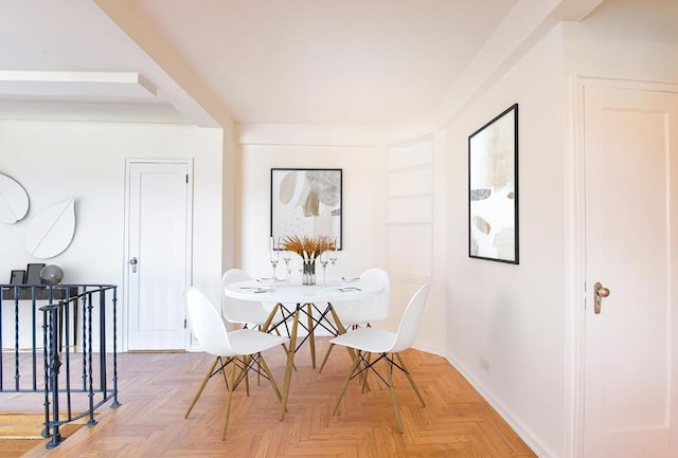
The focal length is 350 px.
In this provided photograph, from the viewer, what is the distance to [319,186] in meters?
4.25

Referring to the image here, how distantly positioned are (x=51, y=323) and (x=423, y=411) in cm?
242

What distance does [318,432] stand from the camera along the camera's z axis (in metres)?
2.20

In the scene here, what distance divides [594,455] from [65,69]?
14.0 feet

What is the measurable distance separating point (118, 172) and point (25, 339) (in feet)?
6.59

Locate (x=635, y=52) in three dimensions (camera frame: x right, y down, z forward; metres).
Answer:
(1.57, -0.94, 1.88)

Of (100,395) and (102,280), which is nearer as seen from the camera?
(100,395)

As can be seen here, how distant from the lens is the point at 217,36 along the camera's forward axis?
2.35 m

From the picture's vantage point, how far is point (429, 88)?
316 cm

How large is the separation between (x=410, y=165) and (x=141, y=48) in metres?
2.72

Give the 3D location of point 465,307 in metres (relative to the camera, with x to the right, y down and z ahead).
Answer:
(1.09, 0.68, 3.05)

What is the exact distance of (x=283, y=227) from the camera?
13.9 ft

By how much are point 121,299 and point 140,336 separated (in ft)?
1.46

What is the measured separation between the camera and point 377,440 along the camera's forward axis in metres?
2.10

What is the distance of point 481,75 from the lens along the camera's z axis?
8.32ft

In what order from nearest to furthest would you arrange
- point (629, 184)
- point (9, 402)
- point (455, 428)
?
point (629, 184), point (455, 428), point (9, 402)

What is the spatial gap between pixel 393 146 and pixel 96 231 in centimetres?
339

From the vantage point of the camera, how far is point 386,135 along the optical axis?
4172mm

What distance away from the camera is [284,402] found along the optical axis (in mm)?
2361

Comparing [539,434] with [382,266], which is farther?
[382,266]

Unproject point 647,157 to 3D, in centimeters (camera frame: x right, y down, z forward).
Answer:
(162, -38, 185)

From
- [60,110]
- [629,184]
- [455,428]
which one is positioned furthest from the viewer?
[60,110]
